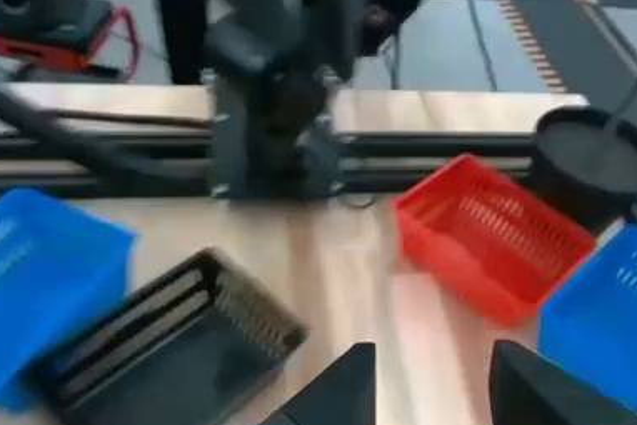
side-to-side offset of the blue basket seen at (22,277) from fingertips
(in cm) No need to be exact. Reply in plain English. The lateral move that lines the hand up with the blue basket seen at (22,277) is 30 cm left.
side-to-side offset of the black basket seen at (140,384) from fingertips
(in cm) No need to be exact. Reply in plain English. The lateral move that lines the hand up with the black basket seen at (140,384) is 19 cm left.
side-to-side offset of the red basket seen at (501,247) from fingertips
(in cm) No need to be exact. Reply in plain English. The lateral move that lines the hand up with the red basket seen at (501,247) is 11 cm right.
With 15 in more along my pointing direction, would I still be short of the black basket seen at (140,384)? No.
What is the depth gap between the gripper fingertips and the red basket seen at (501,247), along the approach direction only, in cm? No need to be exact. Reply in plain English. Depth-wise, along the approach, the red basket seen at (501,247) lies in front of the fingers by 41 cm.
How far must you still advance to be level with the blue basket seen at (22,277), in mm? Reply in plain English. The forward distance from the fingertips along the approach axis to the blue basket seen at (22,277) is 311 mm.
